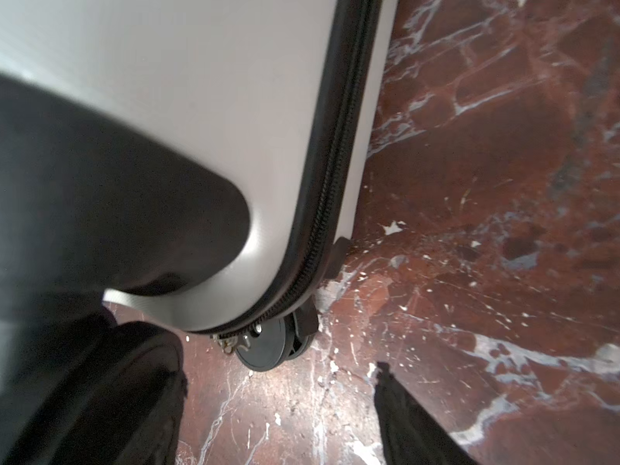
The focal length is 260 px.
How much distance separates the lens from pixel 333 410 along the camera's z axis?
0.684 ft

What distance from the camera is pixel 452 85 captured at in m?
0.21

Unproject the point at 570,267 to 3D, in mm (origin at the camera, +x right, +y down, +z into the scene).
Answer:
(151, 19, 177)

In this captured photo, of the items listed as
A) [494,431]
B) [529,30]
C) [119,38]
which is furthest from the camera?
[529,30]

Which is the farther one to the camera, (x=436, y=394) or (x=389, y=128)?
(x=389, y=128)

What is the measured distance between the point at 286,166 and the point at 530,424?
20.4cm

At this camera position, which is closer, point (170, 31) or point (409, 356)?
point (170, 31)

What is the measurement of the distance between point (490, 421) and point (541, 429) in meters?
0.02

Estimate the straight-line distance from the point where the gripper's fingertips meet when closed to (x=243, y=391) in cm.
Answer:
17.2

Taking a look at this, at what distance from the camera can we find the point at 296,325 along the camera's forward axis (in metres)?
0.19

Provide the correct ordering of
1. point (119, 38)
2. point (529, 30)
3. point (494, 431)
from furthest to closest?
1. point (529, 30)
2. point (494, 431)
3. point (119, 38)

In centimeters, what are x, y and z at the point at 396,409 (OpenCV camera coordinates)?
(2.4, 4.7, 7.8)

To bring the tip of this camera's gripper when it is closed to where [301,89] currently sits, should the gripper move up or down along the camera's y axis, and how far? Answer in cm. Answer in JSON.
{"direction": "up", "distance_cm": 9.9}

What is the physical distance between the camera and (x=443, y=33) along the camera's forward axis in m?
0.22

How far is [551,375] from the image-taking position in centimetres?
17.3

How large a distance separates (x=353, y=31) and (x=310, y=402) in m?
0.23

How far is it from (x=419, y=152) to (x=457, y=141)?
0.081ft

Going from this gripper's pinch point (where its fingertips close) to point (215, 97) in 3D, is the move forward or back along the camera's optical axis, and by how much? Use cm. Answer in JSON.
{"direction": "back", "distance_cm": 2.4}

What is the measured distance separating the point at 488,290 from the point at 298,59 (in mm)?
178

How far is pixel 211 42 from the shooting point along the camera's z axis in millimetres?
66

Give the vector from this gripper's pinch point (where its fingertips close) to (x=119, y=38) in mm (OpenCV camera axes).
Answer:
(-26, -89, -43)

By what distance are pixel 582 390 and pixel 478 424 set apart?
57 mm

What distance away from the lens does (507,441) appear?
17.5 centimetres

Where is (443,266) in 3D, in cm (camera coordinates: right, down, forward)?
(9.1, 2.2, 19.8)

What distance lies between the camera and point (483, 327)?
186 millimetres

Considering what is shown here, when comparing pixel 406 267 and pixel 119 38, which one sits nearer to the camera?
pixel 119 38

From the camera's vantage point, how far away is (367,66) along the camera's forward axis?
0.12 metres
